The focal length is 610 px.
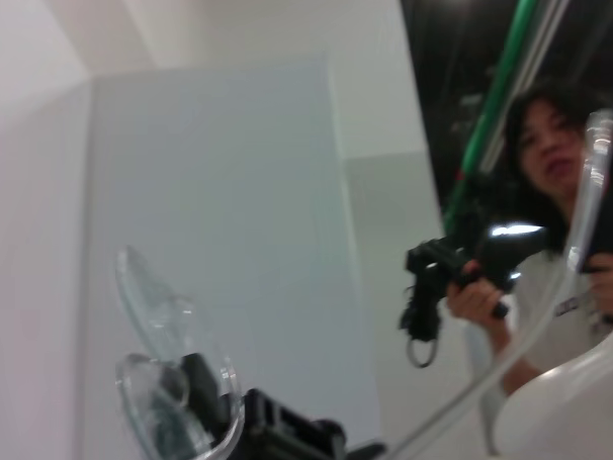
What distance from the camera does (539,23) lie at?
3.721 meters

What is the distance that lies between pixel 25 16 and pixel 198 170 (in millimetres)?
307

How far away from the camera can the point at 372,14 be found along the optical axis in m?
2.514

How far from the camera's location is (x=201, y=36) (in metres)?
2.380

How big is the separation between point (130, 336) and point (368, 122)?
5.294ft

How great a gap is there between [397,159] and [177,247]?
4.752ft

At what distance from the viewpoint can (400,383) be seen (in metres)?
1.895

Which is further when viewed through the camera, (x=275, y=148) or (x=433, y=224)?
(x=433, y=224)

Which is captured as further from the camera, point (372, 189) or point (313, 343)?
point (372, 189)

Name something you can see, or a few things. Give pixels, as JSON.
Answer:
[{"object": "glasses", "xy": [173, 391]}]

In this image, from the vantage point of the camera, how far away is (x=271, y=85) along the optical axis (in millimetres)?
1008

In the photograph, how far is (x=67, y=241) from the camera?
0.851 m

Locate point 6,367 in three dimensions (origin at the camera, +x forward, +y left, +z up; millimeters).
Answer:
(657, 318, -146)

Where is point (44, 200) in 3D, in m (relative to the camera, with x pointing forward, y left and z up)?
(0.799, 0.339, 0.038)

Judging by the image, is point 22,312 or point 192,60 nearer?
point 22,312

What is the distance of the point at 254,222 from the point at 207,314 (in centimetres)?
15.2

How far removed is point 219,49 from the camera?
2459mm

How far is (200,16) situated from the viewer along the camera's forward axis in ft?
7.908
